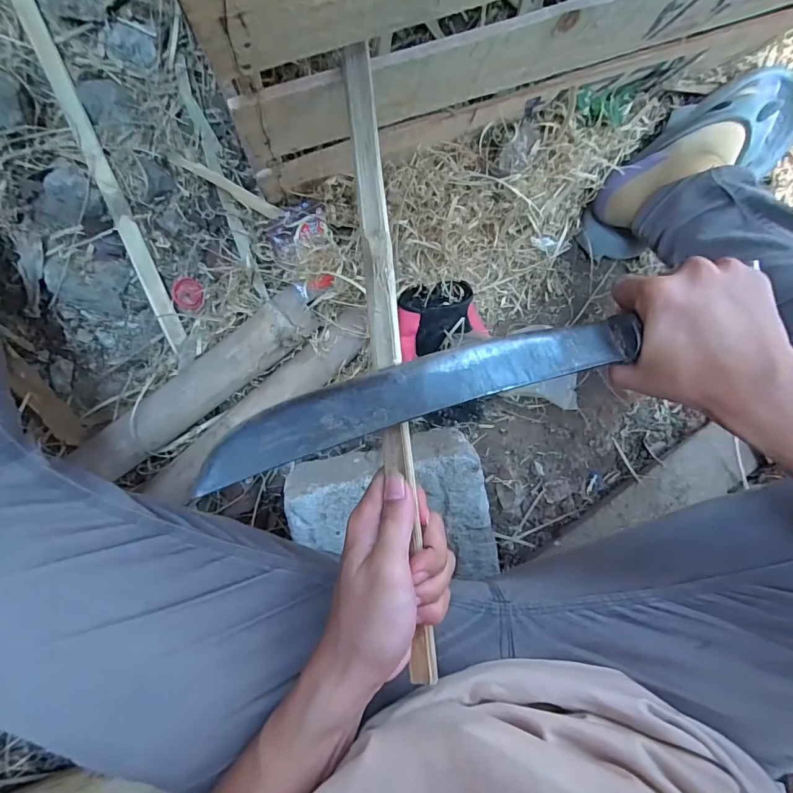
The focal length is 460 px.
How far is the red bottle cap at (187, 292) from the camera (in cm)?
51.7
